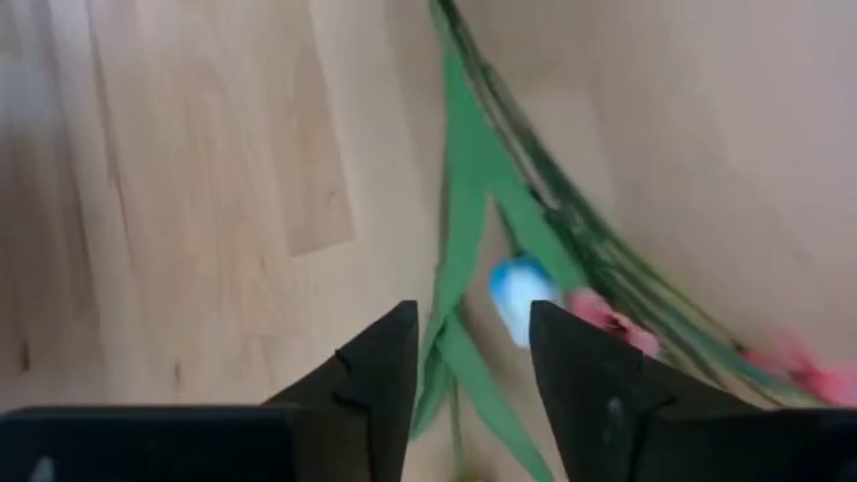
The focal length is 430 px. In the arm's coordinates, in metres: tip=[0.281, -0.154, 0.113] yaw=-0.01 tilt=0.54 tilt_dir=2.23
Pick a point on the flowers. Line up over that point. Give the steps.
Flowers: at (521, 287)
Where the gripper would land: (531, 293)
Gap right in the image ≈ -0.004 m
Gap up in the image ≈ 0.003 m
Image right, in the arm's axes = (cos(yaw), sin(yaw)) = (cos(-0.01), sin(-0.01)) = (1.000, -0.010)
Image up, in the arm's axes = (-sin(yaw), cos(yaw)) = (0.010, 1.000)
Move = gap right * image right + gap up * image up = -0.004 * (1.000, -0.010) + 0.003 * (0.010, 1.000) = (-0.004, 0.003) m
Target = tip + move = (0.281, -0.154) + (-0.004, 0.003) = (0.277, -0.151) m
Length of the move = sqrt((-0.004)^2 + 0.003^2) = 0.005 m
Lined up before moving (within 0.02 m)? 0.005 < 0.02, so yes
